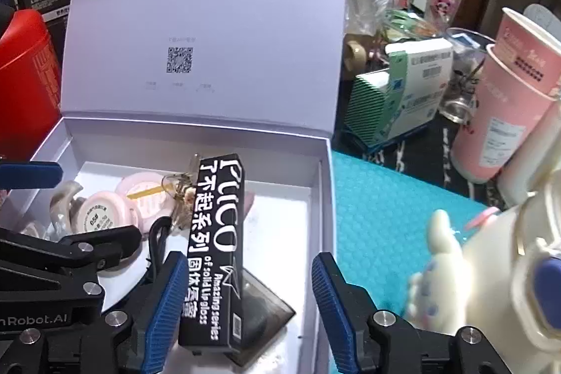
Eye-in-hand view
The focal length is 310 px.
> Dragging the round pink compact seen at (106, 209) to the right in the image: toward the centre or away from the centre?
Options: away from the centre | toward the centre
toward the centre
> If a robot asked for the item further right, in the camera's view, chose wrongly, which did it take, the red canister or the round pink compact?
Options: the red canister | the round pink compact
the red canister
> If you stood in front of the camera, facing it, which way, left or right, would you turn your head to look straight at the red canister?
Options: left | right
right
